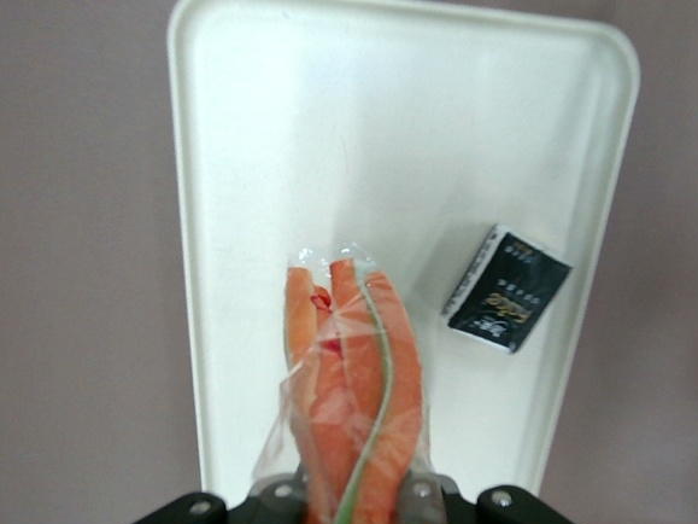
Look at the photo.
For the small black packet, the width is 5 centimeters.
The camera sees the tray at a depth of 28 centimeters.
